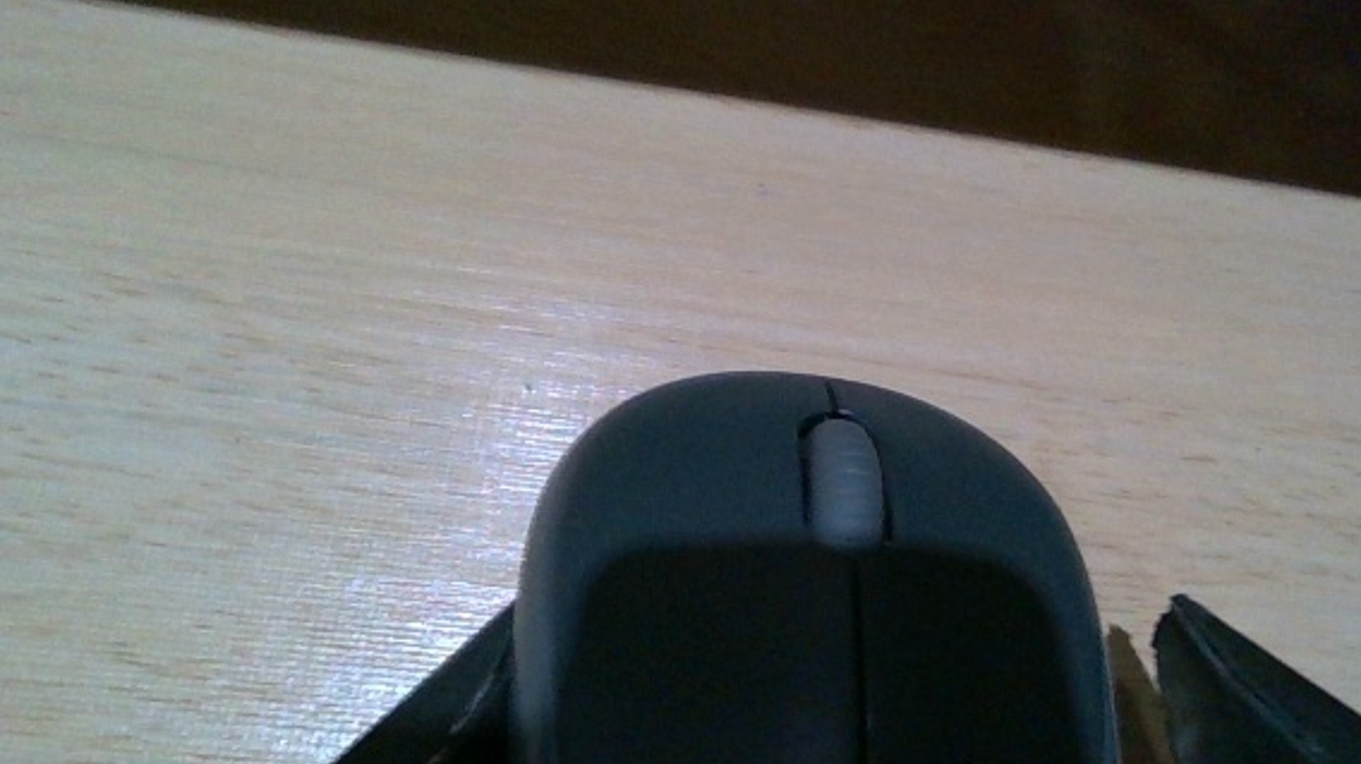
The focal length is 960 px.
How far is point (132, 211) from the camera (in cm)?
12.0
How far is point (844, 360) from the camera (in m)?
0.126
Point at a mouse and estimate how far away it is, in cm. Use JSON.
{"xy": [818, 743], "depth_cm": 7.6}
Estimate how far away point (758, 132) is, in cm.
13.9
